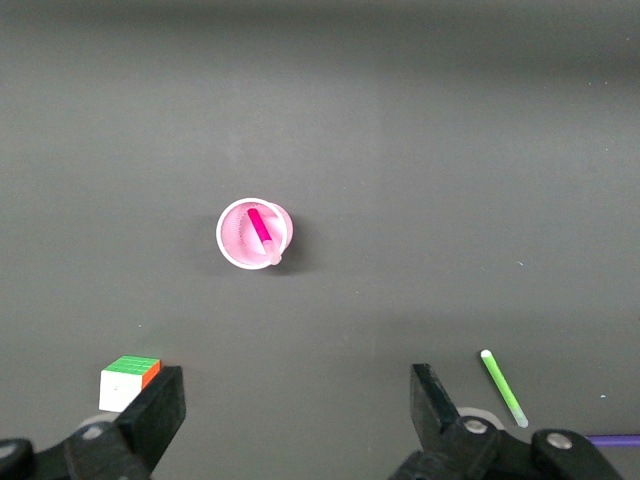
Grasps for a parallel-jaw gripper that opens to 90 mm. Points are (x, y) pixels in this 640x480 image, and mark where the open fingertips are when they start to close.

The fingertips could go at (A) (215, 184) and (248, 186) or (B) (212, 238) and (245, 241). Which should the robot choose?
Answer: B

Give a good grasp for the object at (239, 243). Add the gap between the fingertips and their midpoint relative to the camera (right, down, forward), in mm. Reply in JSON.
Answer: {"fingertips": [[252, 241], [297, 244]], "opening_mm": 60, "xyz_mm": [-64, -2, 516]}

